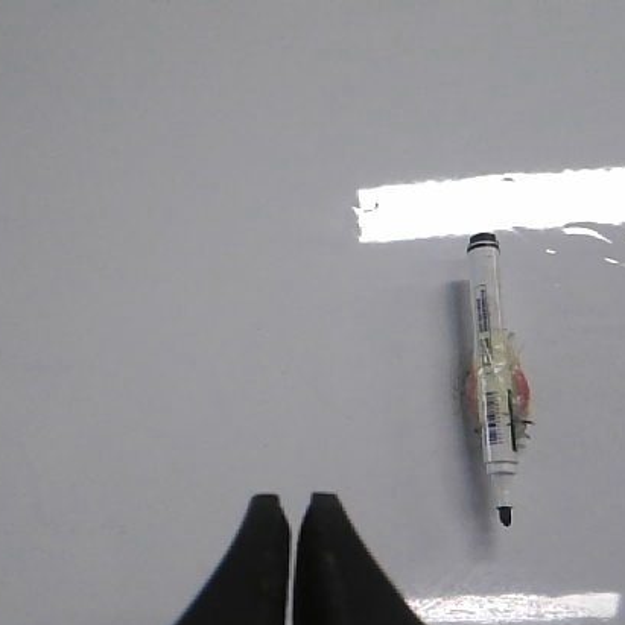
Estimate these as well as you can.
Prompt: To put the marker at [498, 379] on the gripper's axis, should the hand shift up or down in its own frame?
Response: Down.

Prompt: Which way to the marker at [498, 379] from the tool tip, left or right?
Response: Right.

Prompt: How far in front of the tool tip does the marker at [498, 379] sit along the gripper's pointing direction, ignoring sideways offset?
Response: ~9.0 in.

